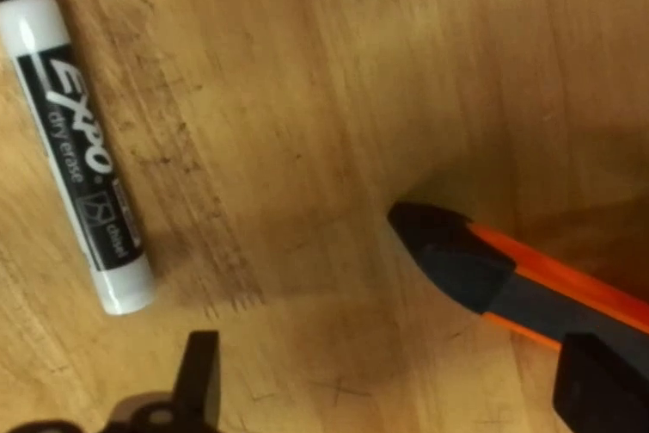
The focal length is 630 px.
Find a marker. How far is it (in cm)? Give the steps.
Pixel: (81, 151)
Edge pixels: (41, 137), (96, 116)
Span in pixels = sqrt((96 - 41)^2 + (137 - 116)^2) = 59 px
Real span: about 1.6 cm
Distance = focal length * real span / span in pixels = 630 * 1.6 / 59 = 17.1 cm
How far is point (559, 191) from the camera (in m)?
0.208
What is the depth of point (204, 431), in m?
0.111
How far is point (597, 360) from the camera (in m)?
0.141
